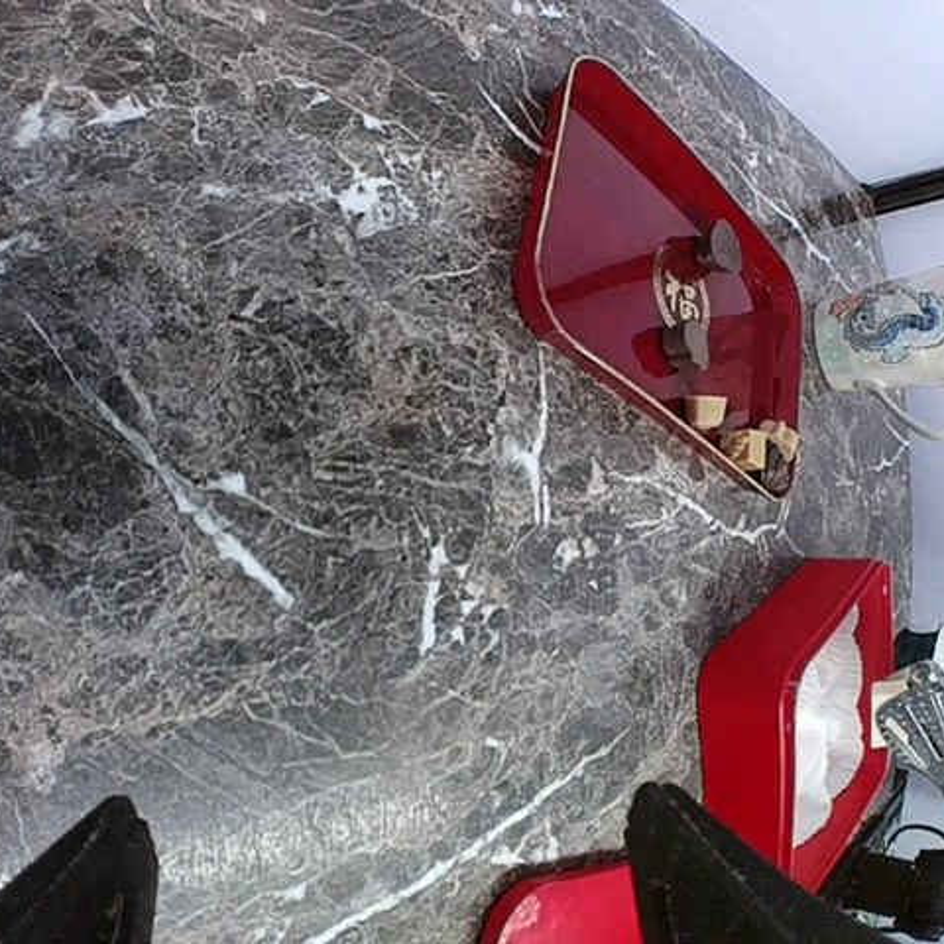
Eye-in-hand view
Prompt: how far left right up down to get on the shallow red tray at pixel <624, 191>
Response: The offset is 0.122 m right and 0.094 m up.

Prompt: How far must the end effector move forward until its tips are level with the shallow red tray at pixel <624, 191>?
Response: Around 0.281 m forward.

